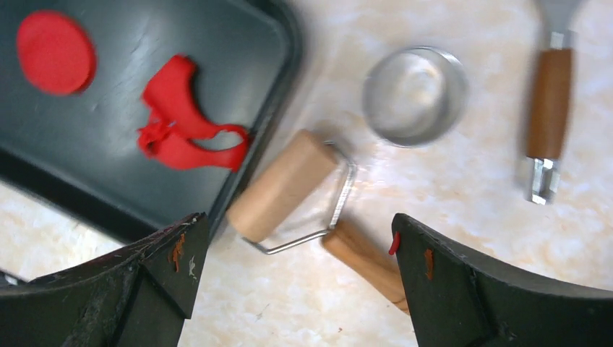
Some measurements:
**Question:** Horizontally in the camera view, the space between the roller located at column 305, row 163 and the orange handle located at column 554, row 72 lies on which side of the roller, left or right?
**Answer:** right

**Question:** Which way, right or left in the camera view, would the orange handle need to slide to close the horizontal gap with the roller?
**Answer:** left

